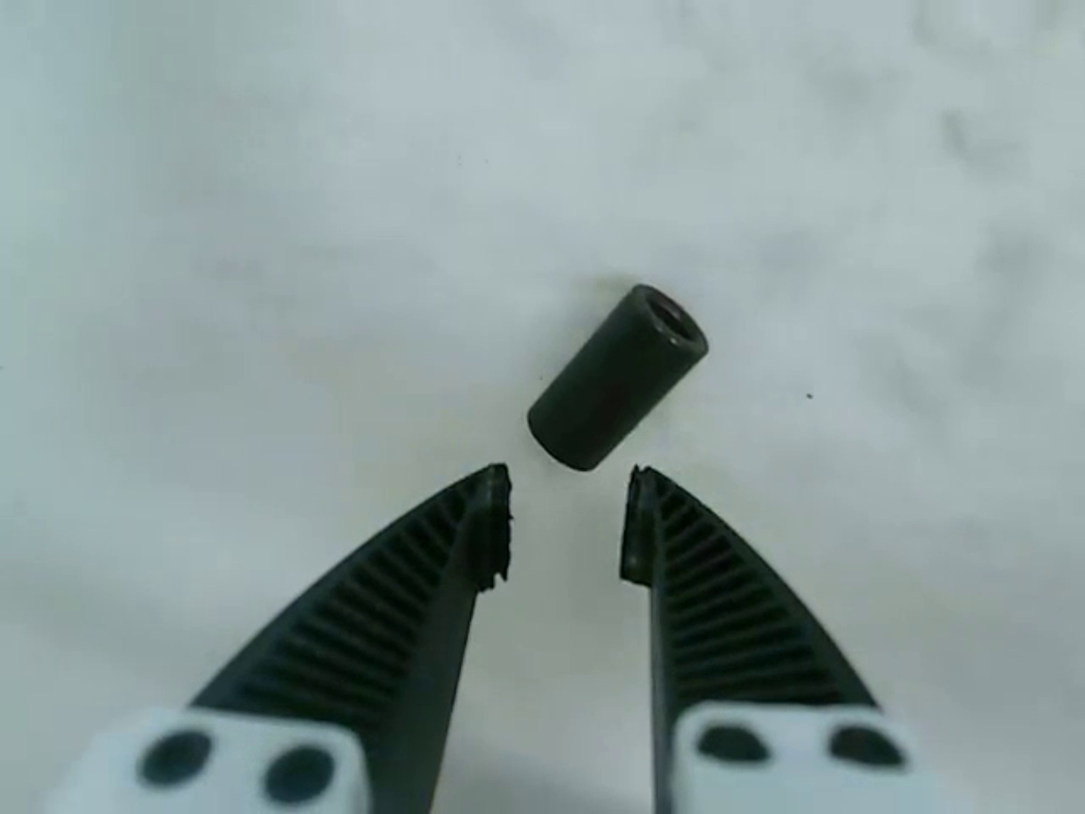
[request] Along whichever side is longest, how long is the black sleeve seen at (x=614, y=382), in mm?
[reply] around 42 mm
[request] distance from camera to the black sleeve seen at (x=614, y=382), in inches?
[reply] It's 5.9 in away.
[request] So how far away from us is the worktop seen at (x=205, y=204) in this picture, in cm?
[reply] 17.2 cm from the camera.
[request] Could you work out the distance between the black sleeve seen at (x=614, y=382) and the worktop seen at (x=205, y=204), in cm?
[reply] Straight line: 10.1 cm.
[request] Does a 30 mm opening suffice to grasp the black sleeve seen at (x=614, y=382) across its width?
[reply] Yes.
